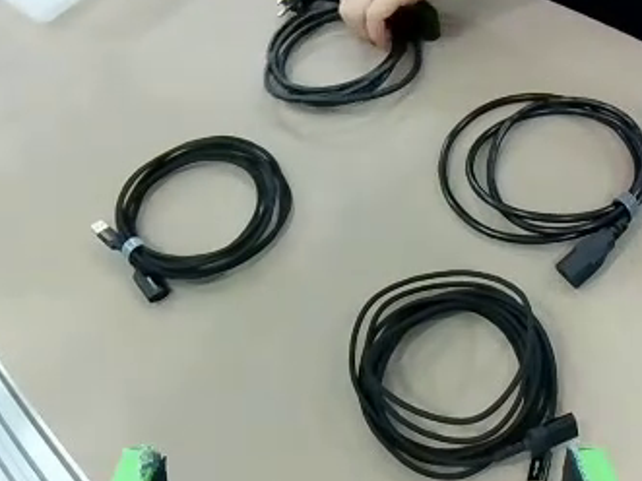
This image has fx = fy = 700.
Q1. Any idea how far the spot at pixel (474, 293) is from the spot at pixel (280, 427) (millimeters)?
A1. 164 millimeters or so.

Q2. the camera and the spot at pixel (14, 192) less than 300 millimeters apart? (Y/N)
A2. N

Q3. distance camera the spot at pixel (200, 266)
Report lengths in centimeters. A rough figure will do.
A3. Looks like 55 centimeters.

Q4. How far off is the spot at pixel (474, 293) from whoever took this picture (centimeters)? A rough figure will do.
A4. The depth is 48 centimeters.

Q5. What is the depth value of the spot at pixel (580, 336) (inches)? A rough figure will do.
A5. 18 inches or so.

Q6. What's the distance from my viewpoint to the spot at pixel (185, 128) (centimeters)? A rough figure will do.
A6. I'd say 66 centimeters.

